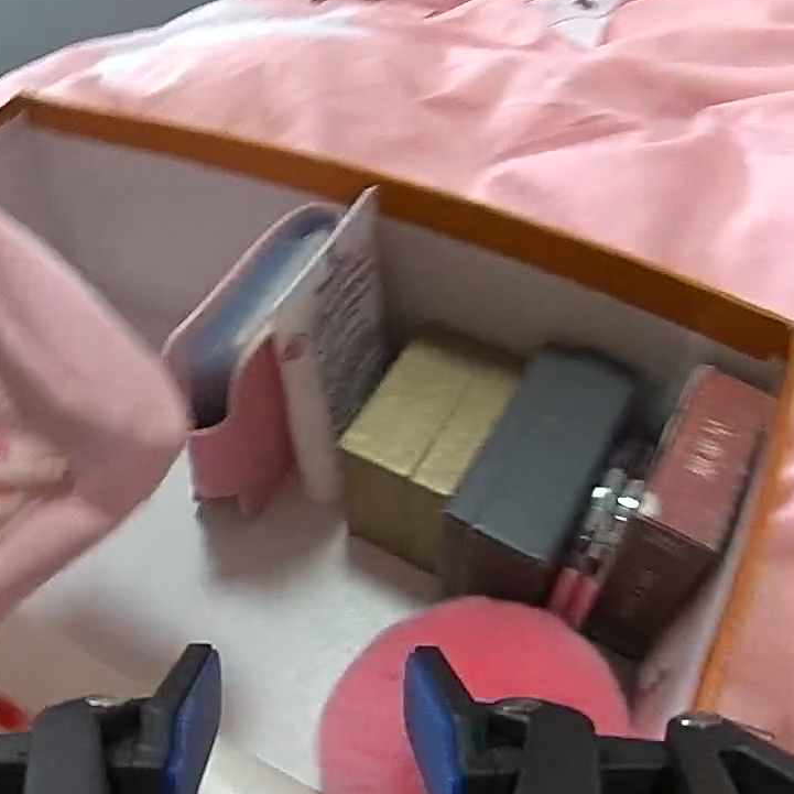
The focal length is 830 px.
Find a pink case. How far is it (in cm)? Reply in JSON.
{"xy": [240, 412], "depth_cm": 26.9}
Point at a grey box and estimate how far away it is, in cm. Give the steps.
Pixel: (548, 456)
Opposite edges: (478, 452), (588, 505)
Size in the image = √((588 − 478)² + (505 − 452)²) = 122 px
Physical size ≈ 3.7 cm
Distance = focal length × physical size ÷ size in the image = 830 × 3.7 ÷ 122 = 25.2 cm
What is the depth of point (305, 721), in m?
0.266
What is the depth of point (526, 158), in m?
0.387
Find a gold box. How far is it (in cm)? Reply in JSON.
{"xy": [427, 445], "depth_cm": 26.8}
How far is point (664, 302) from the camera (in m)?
0.227
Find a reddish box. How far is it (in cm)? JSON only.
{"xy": [703, 489], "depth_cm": 21.2}
